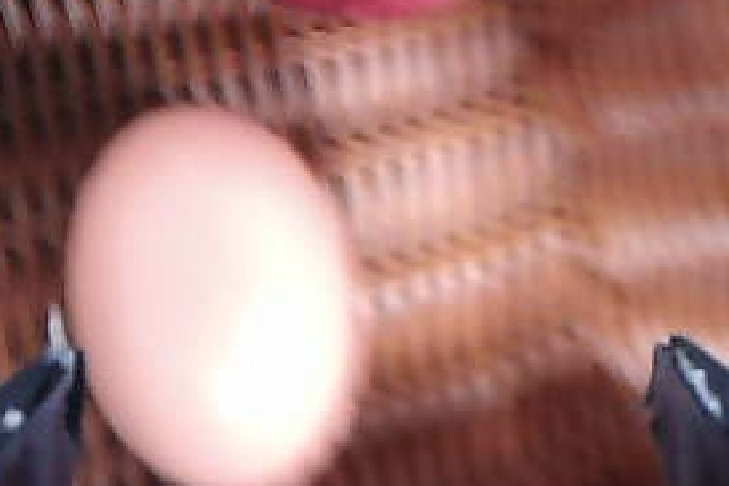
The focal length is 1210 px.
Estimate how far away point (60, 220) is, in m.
0.214
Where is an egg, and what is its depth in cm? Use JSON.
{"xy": [214, 303], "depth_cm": 17.7}
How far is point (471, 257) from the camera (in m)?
0.219
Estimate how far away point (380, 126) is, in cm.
22.0
